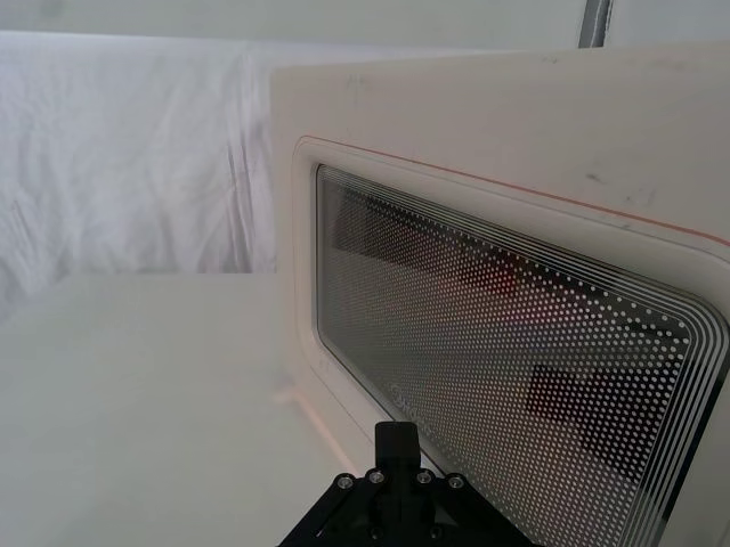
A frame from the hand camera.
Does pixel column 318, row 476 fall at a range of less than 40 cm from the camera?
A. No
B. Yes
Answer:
B
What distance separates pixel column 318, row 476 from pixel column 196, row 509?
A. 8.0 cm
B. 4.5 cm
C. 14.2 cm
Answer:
A
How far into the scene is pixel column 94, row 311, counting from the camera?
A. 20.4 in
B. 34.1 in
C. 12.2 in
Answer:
A
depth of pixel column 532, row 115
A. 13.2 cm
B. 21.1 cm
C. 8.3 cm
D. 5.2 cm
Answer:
A
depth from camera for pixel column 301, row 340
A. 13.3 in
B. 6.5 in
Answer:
A
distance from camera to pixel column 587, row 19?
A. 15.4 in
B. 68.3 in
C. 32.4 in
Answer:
C
